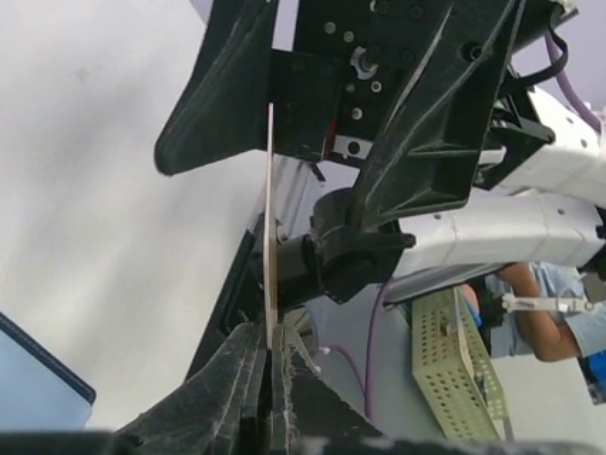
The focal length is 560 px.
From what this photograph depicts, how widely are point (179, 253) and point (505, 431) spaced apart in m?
0.828

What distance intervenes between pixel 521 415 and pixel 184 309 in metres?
2.597

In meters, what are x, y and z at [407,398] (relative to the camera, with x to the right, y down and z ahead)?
(0.152, 0.250, 0.797)

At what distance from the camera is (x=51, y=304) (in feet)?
1.072

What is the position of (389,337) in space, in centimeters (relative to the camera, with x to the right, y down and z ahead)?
(12.8, 16.4, 82.1)

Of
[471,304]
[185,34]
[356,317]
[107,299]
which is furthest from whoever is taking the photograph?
[471,304]

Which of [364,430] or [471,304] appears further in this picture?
[471,304]

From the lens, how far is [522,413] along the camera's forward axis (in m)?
2.623

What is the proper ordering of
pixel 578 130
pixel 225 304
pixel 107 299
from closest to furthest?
pixel 107 299, pixel 578 130, pixel 225 304

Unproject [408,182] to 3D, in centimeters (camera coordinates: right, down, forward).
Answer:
(4.2, -1.7, 22.4)

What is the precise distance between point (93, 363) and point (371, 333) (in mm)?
459

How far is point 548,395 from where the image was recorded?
8.625 ft

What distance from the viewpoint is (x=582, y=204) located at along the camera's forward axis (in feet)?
1.668

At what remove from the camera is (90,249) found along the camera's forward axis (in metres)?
0.373

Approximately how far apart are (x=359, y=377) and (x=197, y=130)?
0.502 m

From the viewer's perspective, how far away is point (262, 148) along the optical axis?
0.954 feet

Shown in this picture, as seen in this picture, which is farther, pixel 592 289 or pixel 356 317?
pixel 592 289

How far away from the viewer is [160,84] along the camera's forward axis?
0.538m

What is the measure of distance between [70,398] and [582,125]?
38.7 cm

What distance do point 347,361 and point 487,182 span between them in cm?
35.0

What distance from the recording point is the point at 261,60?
10.18 inches

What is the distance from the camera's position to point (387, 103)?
265 millimetres

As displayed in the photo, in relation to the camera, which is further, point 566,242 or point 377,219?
point 566,242
